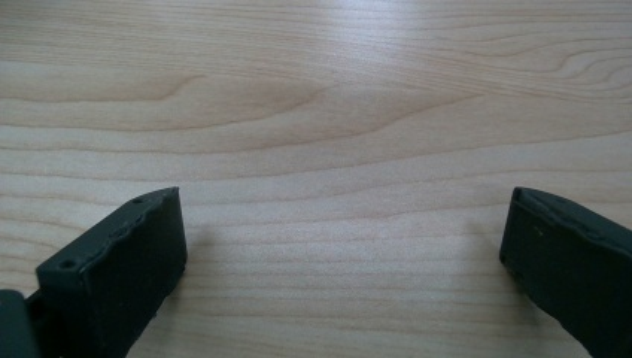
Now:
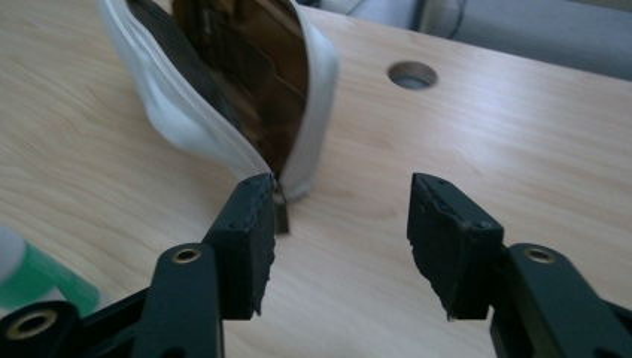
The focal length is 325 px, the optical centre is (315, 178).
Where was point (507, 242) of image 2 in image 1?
out of view
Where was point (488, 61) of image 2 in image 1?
out of view
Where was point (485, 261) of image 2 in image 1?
on the gripper
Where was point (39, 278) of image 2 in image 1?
out of view
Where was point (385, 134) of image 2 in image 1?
out of view
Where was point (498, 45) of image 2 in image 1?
out of view
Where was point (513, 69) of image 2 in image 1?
out of view
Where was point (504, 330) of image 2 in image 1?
on the gripper
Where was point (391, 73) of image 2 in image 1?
out of view
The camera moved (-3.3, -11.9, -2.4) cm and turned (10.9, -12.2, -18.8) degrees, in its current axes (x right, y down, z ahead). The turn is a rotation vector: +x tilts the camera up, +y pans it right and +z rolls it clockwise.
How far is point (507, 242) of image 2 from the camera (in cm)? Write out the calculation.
Match in image 1: out of view, so can't triangulate
Estimated depth ≈ 20.7 cm
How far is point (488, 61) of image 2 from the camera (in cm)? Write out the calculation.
Match in image 1: out of view, so can't triangulate
Estimated depth ≈ 33.4 cm
